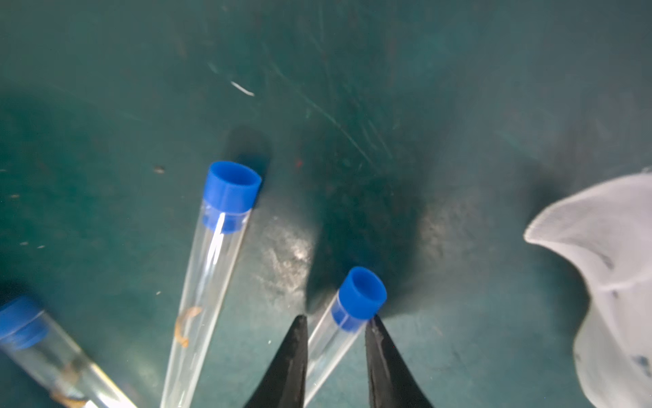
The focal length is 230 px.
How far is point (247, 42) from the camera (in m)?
0.068
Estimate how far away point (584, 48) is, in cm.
6.3
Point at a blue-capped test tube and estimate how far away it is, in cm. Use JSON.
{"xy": [361, 296], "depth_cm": 7.9}
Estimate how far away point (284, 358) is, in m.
0.069
